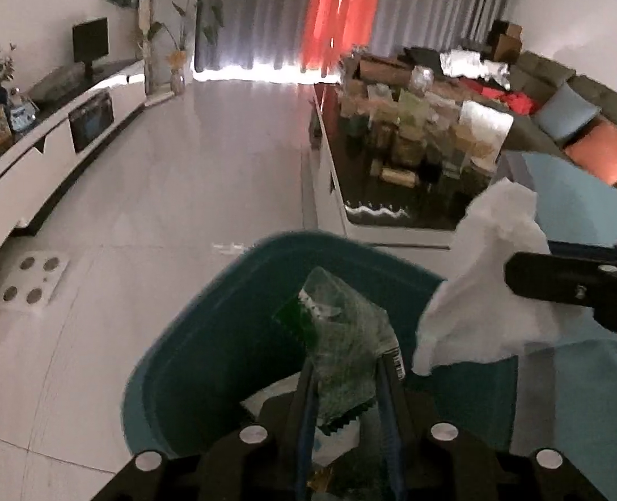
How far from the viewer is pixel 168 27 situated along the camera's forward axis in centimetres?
232.7

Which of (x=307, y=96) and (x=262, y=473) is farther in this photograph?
(x=307, y=96)

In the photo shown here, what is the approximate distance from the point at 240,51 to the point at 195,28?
0.536 m

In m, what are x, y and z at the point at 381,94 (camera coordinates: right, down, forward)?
(0.287, -0.655, 1.331)

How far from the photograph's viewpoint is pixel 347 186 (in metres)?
0.861

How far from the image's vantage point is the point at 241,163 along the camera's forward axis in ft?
5.705

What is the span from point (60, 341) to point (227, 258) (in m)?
0.643

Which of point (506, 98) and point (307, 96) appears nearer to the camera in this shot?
point (506, 98)

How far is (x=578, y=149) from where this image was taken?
145.5 centimetres

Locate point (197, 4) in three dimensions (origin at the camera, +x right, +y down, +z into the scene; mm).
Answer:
(-1078, -2252, 2485)

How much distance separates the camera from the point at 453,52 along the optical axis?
2.452 m

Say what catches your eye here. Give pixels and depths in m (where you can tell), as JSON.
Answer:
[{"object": "cluttered coffee table", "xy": [400, 150], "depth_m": 0.948}, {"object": "crumpled green plastic wrapper", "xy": [343, 331], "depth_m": 0.116}, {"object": "tissue", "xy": [485, 297]}, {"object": "open teal trash bin", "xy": [173, 365], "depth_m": 0.181}]

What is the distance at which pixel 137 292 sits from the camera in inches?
40.43

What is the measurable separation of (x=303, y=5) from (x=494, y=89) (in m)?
1.926

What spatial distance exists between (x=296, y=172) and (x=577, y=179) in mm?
1499

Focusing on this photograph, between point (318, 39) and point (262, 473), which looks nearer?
point (262, 473)

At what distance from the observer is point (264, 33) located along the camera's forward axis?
9.574 feet

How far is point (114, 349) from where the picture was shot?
852 millimetres
